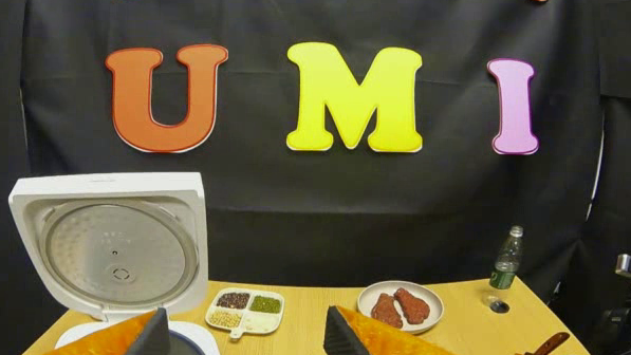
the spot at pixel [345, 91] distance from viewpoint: 76.2 cm
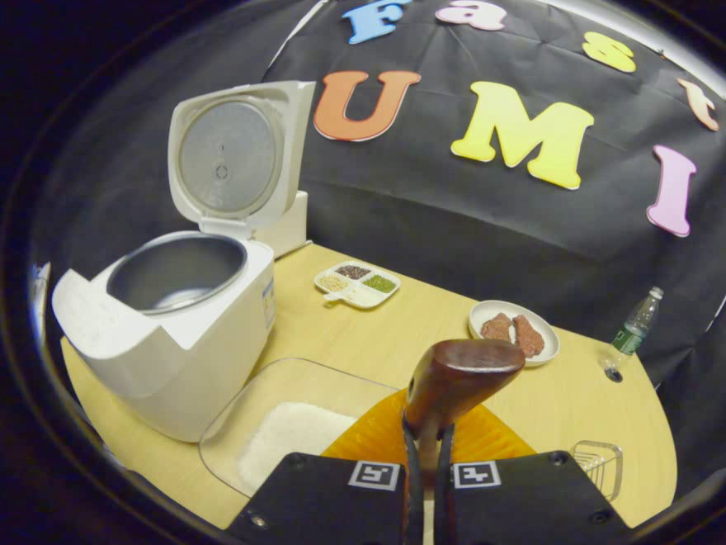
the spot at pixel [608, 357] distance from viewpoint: 35.0 cm
